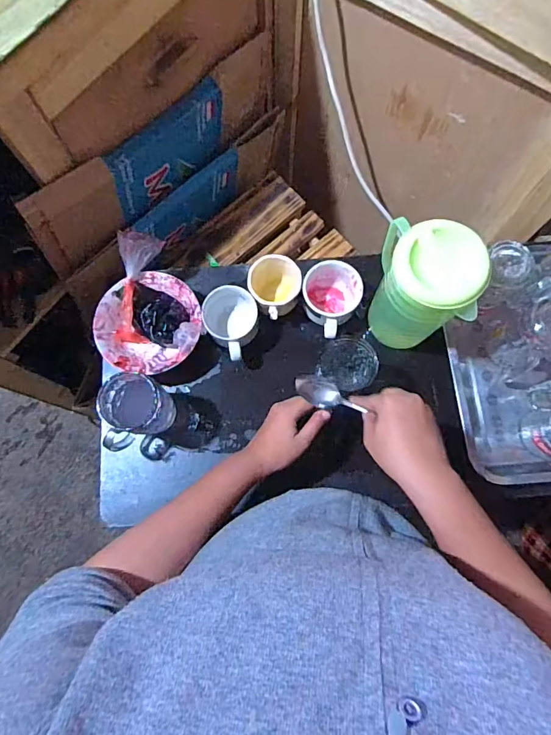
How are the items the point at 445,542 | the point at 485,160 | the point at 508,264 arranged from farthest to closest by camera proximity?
the point at 485,160 → the point at 508,264 → the point at 445,542

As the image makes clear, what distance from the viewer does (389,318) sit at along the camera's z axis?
1.957 feet

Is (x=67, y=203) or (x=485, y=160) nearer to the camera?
(x=67, y=203)

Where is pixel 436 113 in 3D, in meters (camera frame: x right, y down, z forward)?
(0.269, -0.425, 0.734)

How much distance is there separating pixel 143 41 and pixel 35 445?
1.26 metres

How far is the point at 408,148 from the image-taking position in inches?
32.40

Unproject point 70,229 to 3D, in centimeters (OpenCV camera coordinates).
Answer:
(-31.2, -21.0, 66.9)

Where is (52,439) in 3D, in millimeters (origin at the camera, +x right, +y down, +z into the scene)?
(-731, 234, 1436)

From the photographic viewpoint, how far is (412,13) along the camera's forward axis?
0.62m

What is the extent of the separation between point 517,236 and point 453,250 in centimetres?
36.5

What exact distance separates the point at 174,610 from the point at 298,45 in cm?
88.3

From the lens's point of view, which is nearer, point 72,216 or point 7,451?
point 72,216

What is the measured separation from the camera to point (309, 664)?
225 millimetres

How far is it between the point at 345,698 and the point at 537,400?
1.840 ft

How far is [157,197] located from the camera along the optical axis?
29.28 inches

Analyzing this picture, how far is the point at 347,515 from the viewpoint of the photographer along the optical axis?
0.43m

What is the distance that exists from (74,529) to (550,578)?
4.698 ft

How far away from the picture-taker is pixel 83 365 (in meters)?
0.90

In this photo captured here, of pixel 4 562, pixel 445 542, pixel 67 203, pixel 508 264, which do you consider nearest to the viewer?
pixel 445 542

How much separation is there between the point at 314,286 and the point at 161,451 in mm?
353

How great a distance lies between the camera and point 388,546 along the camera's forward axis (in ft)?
1.21

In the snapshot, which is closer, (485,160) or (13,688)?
(13,688)

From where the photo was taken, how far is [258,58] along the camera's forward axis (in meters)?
0.79
